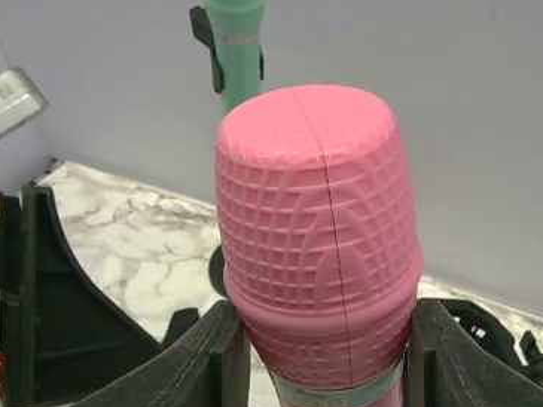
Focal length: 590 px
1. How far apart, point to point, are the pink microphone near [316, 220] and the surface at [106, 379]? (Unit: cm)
22.8 cm.
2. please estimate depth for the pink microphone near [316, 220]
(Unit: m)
0.106 m.
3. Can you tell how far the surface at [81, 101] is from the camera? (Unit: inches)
33.2 in.
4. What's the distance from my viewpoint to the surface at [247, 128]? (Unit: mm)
114 mm.
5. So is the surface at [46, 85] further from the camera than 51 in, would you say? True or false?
False.
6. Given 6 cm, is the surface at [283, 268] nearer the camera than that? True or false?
False.
